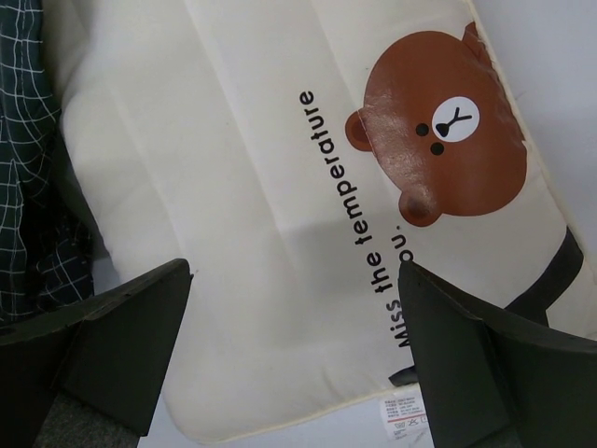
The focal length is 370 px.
Query: Is point <34, 267> or point <121, 411> the nearer one?
Result: point <121, 411>
Query: Check the photo: how much farther is point <166, 207> than point <400, 231> (metres)? Roughly is fine. Leave out the unit.
Result: 0.04
Query: what's the real distance point <166, 207> to point <241, 417>
Give it in metres. Roughly is fine. Leave out the unit.
Result: 0.14
Query: Which is farther from the spot the photo was taken from, point <484, 72> or point <241, 417>?
Result: point <241, 417>
